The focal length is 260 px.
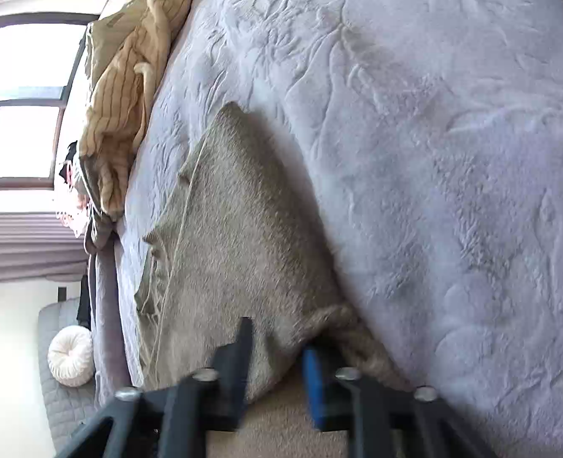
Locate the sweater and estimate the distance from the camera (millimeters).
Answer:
(240, 234), 129 millimeters

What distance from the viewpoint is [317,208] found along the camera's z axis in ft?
0.364

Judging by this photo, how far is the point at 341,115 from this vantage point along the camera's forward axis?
10.2cm

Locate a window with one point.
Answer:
(8, 98)

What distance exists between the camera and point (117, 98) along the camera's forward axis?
353 mm

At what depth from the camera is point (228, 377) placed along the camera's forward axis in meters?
0.074

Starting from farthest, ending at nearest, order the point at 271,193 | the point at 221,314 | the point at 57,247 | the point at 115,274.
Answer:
the point at 57,247, the point at 115,274, the point at 221,314, the point at 271,193

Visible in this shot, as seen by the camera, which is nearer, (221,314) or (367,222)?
(367,222)

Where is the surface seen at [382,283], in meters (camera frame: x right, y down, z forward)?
(0.037, 0.019, 0.088)

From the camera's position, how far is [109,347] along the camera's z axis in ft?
1.721

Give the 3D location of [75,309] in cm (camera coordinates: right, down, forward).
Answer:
(-142.4, 50.6, 130.0)

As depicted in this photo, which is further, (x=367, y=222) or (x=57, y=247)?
(x=57, y=247)

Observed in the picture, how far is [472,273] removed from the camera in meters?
0.063

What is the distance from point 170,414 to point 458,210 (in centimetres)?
10.4

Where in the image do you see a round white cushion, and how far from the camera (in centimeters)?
(71,362), 91.0 centimeters

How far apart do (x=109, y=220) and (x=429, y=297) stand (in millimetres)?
628

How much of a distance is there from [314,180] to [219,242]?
0.066 metres

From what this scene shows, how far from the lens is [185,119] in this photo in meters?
0.230

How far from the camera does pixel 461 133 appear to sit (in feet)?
0.217

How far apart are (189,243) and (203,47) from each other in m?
0.210
